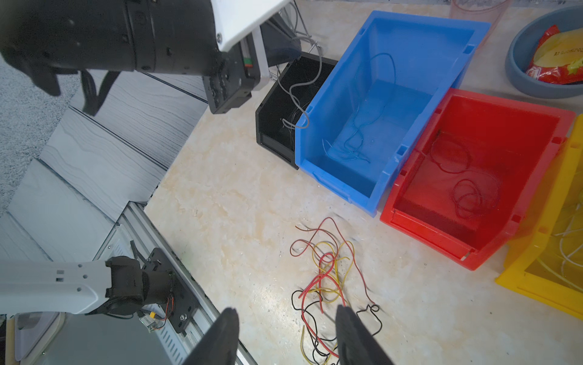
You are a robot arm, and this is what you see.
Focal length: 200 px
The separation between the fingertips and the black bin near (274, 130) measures 391 mm.
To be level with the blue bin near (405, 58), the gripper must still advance 317 mm.
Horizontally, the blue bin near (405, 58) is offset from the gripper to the right.
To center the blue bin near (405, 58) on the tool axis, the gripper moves 184 mm to the right and 123 mm up.
